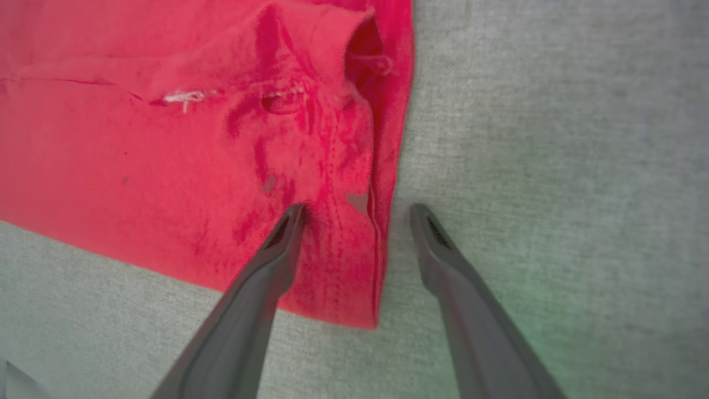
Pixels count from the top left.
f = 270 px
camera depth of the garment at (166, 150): 0.118m
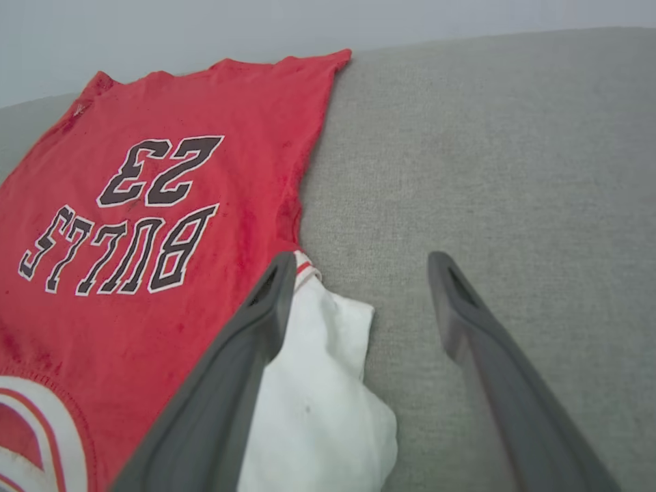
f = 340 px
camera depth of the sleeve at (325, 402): 0.155m
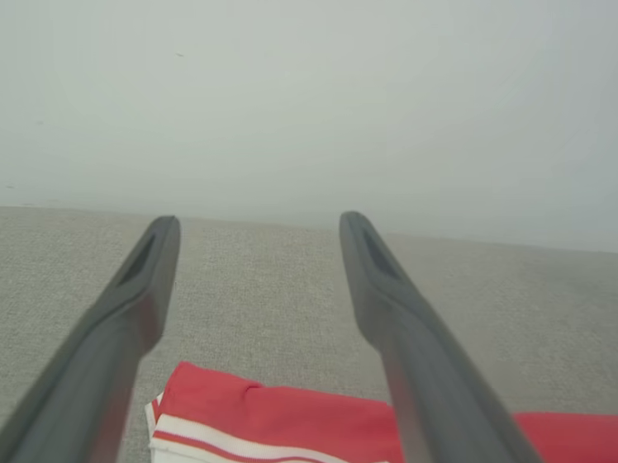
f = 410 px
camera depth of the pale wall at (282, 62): 0.553m
